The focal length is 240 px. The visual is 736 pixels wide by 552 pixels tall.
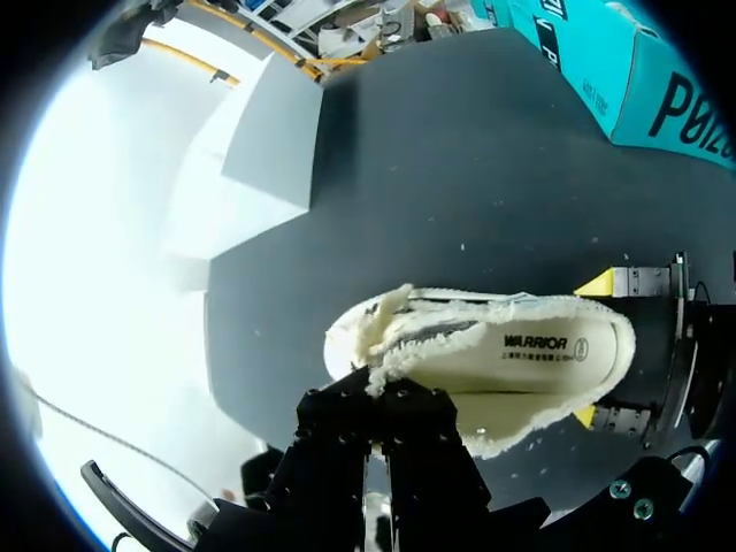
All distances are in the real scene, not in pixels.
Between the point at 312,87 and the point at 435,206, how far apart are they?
35.0cm

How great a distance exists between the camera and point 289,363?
0.314m

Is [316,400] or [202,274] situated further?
[202,274]

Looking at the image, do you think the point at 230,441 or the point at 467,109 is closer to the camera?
the point at 467,109

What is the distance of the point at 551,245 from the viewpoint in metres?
0.169

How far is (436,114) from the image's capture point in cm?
23.7

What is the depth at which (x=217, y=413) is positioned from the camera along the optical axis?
3.695ft

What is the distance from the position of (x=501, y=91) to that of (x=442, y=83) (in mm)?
84

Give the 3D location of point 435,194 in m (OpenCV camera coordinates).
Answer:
(0.061, -0.089, 0.231)

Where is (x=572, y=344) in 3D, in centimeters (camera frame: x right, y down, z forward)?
(13.8, 4.3, 12.5)

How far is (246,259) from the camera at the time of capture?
1.312ft

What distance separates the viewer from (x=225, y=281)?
441 millimetres

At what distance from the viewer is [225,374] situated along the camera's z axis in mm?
423

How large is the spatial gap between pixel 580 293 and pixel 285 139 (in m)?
0.378

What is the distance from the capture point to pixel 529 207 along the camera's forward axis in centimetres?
18.1

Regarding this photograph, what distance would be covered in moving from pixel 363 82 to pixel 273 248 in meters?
0.324

